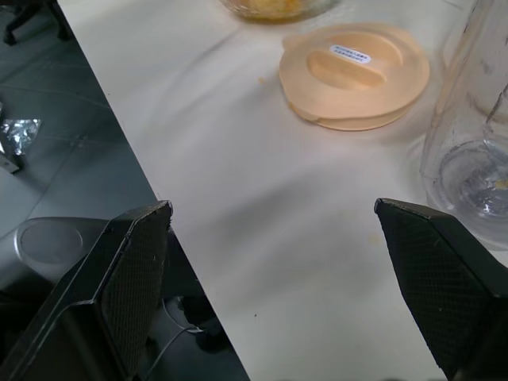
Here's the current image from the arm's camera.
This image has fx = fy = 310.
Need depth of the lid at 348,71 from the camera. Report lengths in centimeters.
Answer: 27.4
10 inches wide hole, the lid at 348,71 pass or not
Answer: Yes.
